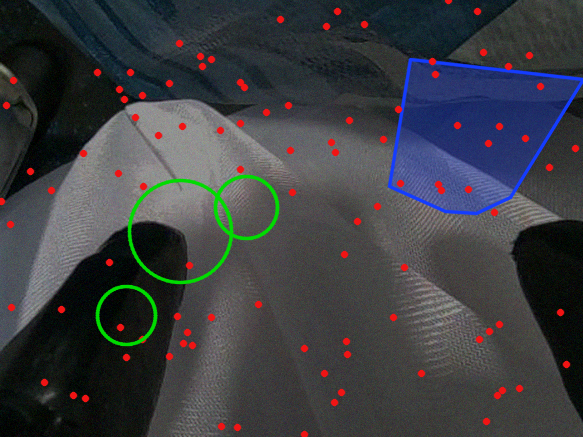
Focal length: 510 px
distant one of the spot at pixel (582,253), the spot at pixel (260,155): the spot at pixel (260,155)
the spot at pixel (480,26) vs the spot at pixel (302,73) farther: the spot at pixel (302,73)
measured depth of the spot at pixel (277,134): 24.4 cm
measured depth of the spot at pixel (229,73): 23.4 cm
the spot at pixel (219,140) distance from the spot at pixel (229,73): 3.5 cm
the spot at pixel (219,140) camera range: 22.2 cm
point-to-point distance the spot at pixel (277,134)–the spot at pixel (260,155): 3.1 cm
